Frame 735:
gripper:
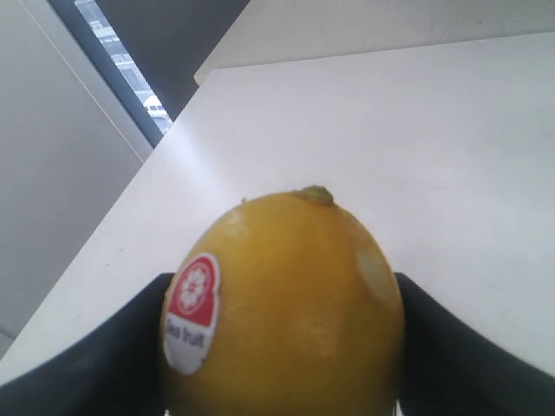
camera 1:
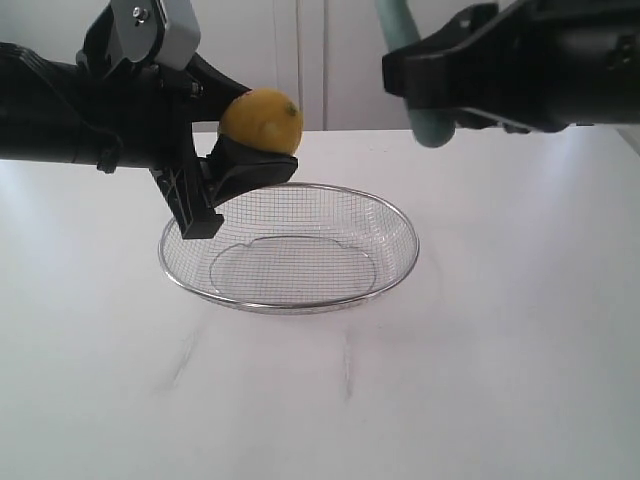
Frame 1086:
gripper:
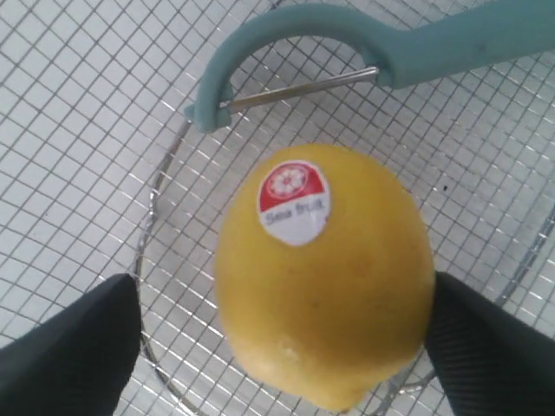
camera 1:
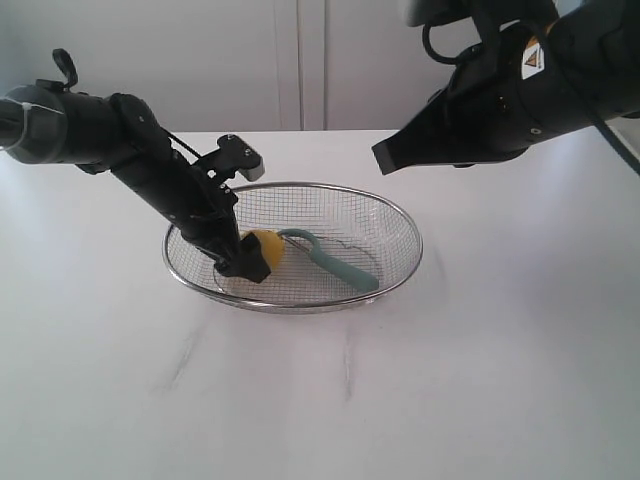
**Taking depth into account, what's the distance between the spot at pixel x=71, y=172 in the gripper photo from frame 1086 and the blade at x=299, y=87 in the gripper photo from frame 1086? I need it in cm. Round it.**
They're about 9 centimetres apart.

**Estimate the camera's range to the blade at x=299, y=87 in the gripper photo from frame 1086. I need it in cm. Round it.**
Its depth is about 14 centimetres.

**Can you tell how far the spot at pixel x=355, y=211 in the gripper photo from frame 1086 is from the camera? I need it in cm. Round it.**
Looks like 9 centimetres.

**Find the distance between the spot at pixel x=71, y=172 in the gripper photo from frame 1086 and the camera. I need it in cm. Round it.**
16 centimetres from the camera.

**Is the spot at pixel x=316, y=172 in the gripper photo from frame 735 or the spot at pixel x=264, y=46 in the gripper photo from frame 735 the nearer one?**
It's the spot at pixel x=316, y=172 in the gripper photo from frame 735.

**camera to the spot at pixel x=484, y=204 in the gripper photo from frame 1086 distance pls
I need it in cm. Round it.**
16 centimetres or so.

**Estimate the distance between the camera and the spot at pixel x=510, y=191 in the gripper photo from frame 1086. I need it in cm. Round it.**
16 centimetres.

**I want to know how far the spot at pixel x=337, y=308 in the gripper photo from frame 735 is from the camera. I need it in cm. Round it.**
8 centimetres.

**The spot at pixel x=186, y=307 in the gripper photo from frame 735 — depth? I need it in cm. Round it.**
Estimated at 9 centimetres.

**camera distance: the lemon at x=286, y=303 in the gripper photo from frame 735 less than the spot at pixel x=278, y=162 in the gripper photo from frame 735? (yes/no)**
Yes

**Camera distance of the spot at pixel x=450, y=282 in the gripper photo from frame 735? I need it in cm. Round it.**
Depth: 39 centimetres.

